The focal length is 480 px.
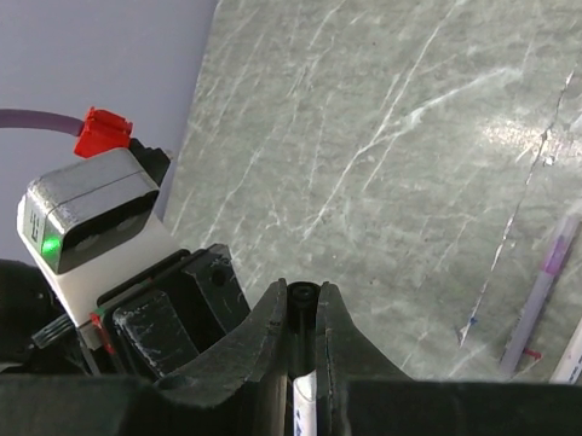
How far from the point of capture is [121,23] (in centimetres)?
64.1

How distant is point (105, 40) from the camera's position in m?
0.637

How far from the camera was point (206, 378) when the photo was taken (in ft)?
0.250

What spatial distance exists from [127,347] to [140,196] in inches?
2.44

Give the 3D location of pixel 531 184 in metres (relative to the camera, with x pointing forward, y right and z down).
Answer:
(0.319, 0.167, -0.024)

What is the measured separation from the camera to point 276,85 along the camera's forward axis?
1.807 feet

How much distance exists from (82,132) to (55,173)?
0.033m

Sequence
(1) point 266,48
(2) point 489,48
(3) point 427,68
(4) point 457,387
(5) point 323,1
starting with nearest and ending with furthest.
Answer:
(4) point 457,387, (2) point 489,48, (3) point 427,68, (5) point 323,1, (1) point 266,48

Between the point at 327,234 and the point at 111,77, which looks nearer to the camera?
the point at 327,234

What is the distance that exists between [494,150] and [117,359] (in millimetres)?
285

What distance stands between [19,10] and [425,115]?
19.25 inches

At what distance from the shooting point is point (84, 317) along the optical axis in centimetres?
20.2

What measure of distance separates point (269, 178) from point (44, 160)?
1.034 ft

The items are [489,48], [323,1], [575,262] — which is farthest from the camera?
[323,1]

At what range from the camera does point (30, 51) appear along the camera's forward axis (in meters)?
0.595

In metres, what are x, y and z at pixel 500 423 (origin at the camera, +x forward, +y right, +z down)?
(0.030, 0.014, 0.014)

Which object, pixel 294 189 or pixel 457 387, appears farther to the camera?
pixel 294 189

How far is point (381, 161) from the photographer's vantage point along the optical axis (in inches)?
16.62

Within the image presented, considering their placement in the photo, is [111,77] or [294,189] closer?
[294,189]

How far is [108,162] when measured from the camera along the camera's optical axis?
0.605ft

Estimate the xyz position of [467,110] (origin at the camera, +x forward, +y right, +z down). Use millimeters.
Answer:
(363, 137, -83)

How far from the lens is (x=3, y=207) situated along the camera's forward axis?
0.635m

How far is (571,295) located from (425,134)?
16.9 centimetres
